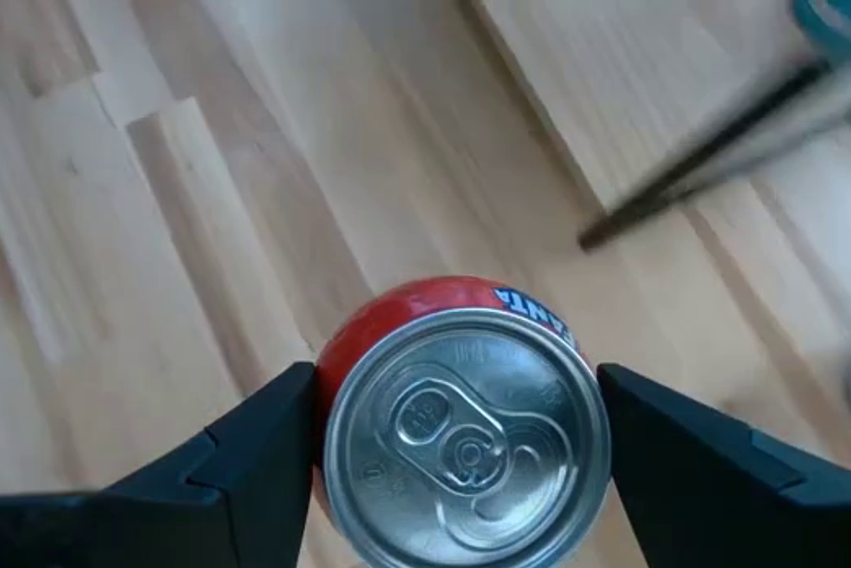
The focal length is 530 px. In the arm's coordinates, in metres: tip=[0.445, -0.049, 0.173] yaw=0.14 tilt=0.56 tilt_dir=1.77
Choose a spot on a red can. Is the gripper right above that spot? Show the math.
Red can: at (458, 433)
Spot straight below the gripper: (471, 385)
Offset right in the picture ≈ -0.003 m
Offset up in the picture ≈ -0.010 m
Picture right, in the arm's axes = (cos(yaw), sin(yaw)) = (cos(0.14), sin(0.14)) = (0.990, 0.140)
Picture up, in the arm's axes = (-sin(yaw), cos(yaw)) = (-0.140, 0.990)
Move = offset right * picture right + offset up * picture up = -0.003 * (0.990, 0.140) + (-0.010) * (-0.140, 0.990) = (-0.002, -0.010) m
Target = tip + move = (0.445, -0.049) + (-0.002, -0.010) = (0.443, -0.059) m
Length of the move = sqrt((-0.002)^2 + (-0.010)^2) = 0.010 m
Lined up (within 0.02 m)? 0.010 < 0.02, so yes
